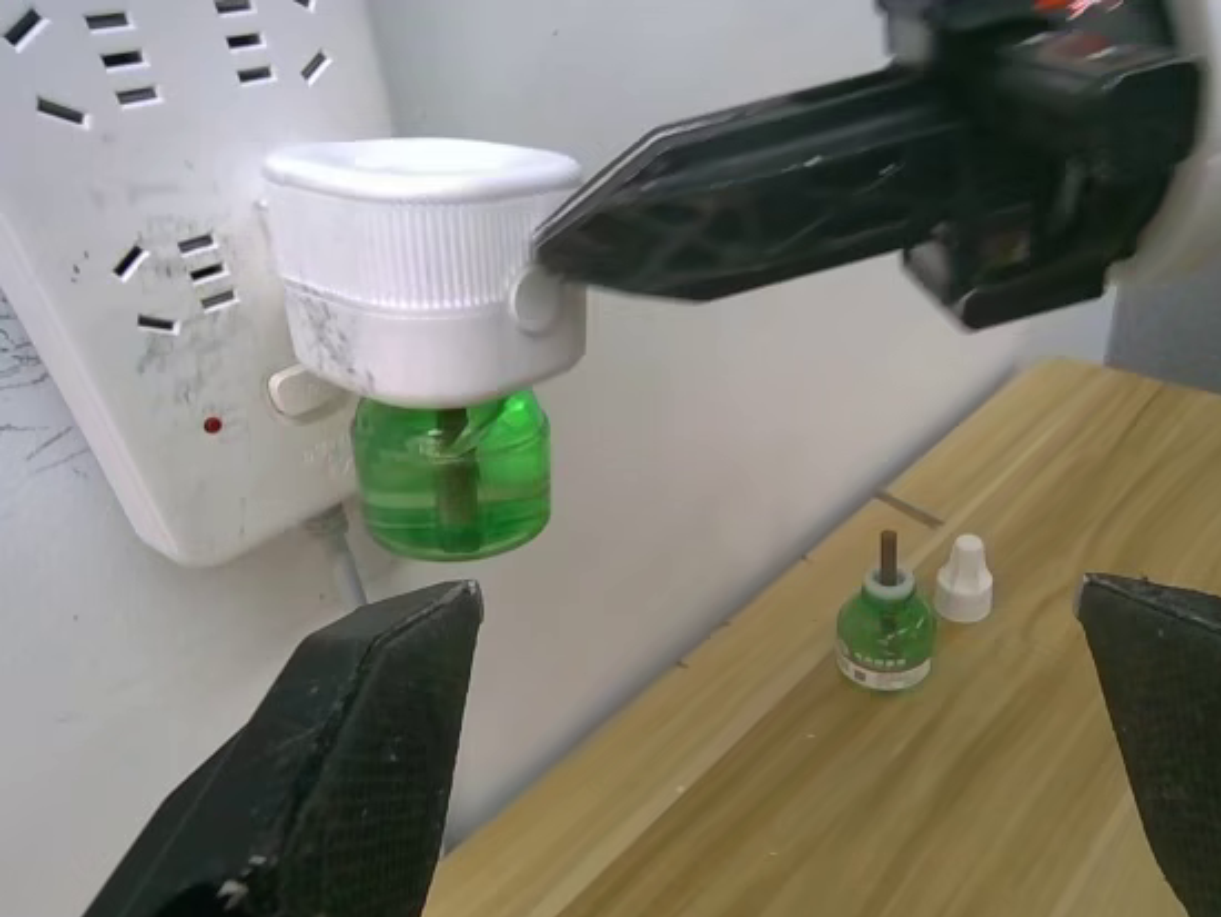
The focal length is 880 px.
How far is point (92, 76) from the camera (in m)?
0.167
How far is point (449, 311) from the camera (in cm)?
15.3
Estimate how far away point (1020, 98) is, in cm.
13.6
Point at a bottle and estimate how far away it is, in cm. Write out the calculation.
Position in the image: (884, 622)
Edge pixels: (842, 611), (933, 611)
Apparent span = 933 − 842 = 91 px
Actual span ≈ 4.3 cm
Depth = focal length × actual span / apparent span = 880 × 4.3 / 91 = 41.6 cm
